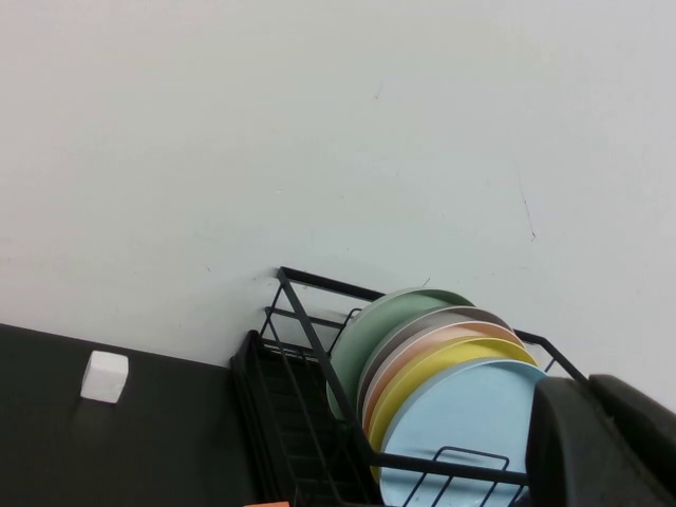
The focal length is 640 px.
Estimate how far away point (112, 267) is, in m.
0.682
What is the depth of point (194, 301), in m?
0.727
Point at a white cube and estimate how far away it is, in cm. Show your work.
Position in the image: (106, 377)
Endpoints: (100, 400), (110, 352)
Size in pixels = sqrt((110 - 100)^2 + (400 - 352)^2) = 49 px
Real size: about 4.5 cm
Depth = focal length * real size / size in pixels = 640 * 4.5 / 49 = 58.8 cm
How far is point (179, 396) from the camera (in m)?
0.665
